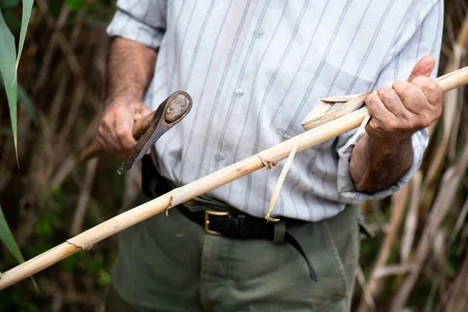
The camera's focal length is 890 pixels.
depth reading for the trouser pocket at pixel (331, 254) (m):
1.59
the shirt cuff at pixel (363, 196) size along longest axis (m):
0.16
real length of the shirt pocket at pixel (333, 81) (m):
0.14
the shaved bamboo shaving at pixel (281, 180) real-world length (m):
0.12
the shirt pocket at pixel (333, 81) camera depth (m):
1.45
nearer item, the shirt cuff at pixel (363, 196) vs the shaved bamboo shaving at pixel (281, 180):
shaved bamboo shaving
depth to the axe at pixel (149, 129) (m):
1.37
